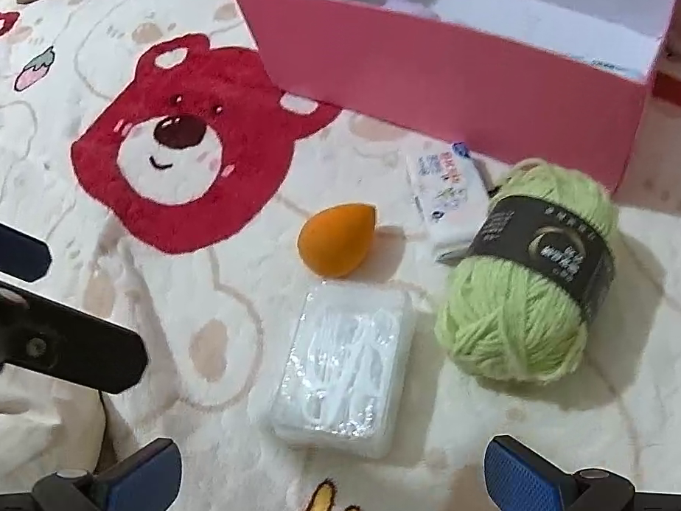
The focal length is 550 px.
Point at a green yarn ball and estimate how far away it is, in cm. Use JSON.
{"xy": [529, 282], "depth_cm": 23.4}
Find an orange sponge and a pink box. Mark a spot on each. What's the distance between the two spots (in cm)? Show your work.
Orange sponge: pixel (337, 237), depth ≈ 31.3 cm
Pink box: pixel (446, 83), depth ≈ 31.0 cm
Difference across the image ≈ 11.8 cm
Depth difference = 31.3 - 31.0 = 0.3 cm
Straight-line distance = √(difference across the image² + depth difference²) = √(11.8² + 0.3²) = 11.8 cm
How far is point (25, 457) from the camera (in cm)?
22.4
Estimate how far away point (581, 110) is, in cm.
26.3
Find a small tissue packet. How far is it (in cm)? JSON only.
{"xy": [446, 195], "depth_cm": 32.5}
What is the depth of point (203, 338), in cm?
32.9
